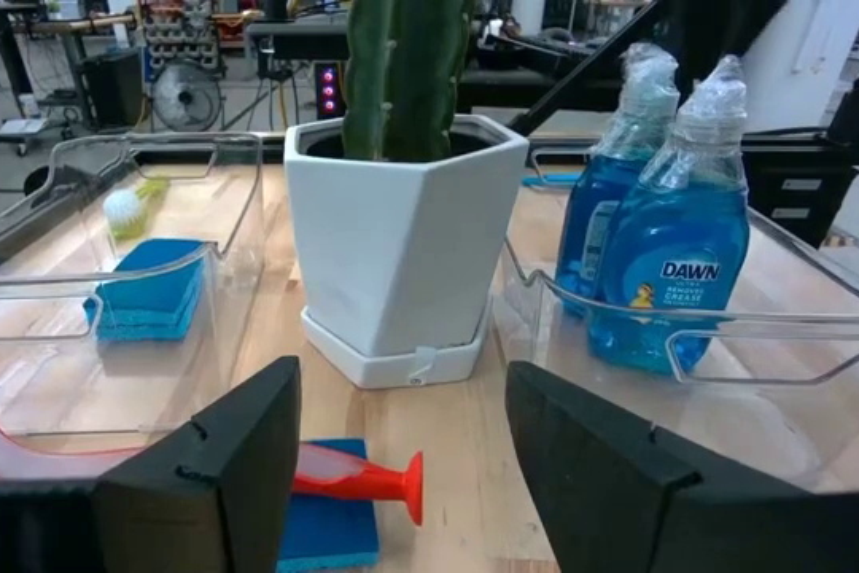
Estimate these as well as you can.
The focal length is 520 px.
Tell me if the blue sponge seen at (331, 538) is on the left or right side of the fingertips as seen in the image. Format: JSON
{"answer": "left"}
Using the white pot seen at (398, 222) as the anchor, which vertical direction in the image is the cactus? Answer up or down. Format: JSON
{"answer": "up"}
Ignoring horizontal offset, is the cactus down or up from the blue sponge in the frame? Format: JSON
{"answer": "up"}
